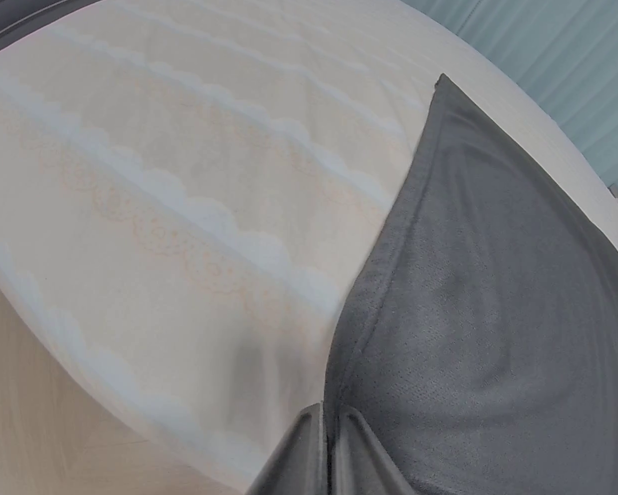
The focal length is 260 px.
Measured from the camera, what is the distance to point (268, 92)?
6.76 inches

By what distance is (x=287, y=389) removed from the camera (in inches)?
3.56

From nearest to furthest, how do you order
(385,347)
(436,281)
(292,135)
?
(385,347) → (436,281) → (292,135)

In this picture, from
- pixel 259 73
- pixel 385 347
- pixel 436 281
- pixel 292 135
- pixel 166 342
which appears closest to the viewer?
pixel 166 342

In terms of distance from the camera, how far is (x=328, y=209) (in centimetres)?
13.6

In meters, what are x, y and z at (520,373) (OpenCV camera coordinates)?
(0.139, 0.080, 0.126)

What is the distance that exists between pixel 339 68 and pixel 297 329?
0.240 meters

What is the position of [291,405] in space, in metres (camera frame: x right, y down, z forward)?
(-0.007, 0.059, 0.088)

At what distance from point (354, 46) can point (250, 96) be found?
0.207m

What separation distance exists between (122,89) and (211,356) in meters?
0.176

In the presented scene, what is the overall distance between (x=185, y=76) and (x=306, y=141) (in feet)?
0.334

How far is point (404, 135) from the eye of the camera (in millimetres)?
197

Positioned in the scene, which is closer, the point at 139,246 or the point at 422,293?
the point at 139,246

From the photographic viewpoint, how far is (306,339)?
102 millimetres

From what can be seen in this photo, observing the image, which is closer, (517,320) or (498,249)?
(517,320)

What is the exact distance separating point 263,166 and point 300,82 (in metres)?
0.104

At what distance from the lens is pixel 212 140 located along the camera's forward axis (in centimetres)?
13.5

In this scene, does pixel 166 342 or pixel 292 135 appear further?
pixel 292 135

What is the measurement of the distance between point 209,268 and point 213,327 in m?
0.024

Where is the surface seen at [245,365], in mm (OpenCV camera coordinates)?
(-24, 44, 91)

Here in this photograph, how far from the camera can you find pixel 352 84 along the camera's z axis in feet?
0.701

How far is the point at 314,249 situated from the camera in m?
0.122

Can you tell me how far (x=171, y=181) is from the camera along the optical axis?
11.7cm
